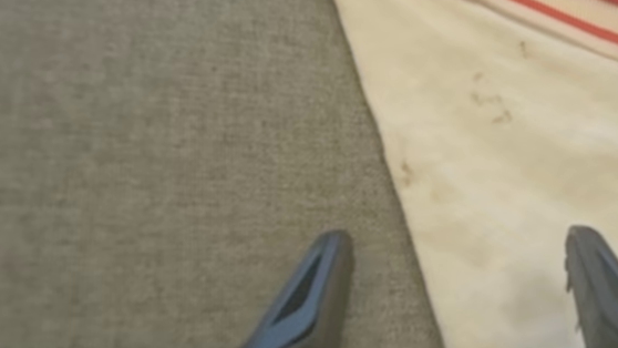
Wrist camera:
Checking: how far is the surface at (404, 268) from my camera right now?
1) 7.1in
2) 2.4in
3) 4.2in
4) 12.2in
3
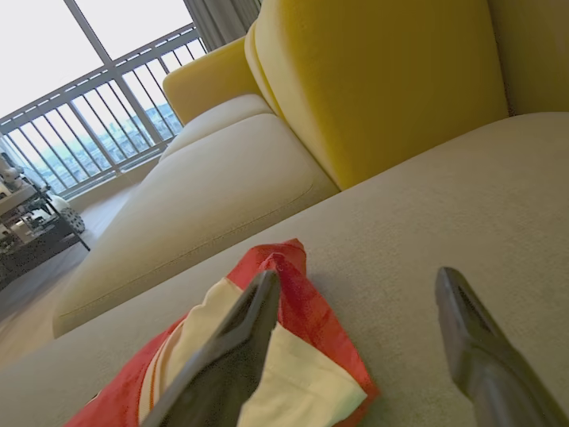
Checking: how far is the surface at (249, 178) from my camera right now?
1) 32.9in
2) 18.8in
1
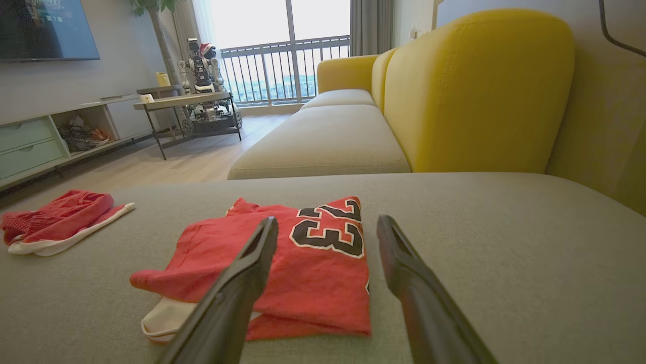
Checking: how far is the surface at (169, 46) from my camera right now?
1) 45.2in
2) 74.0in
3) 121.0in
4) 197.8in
3
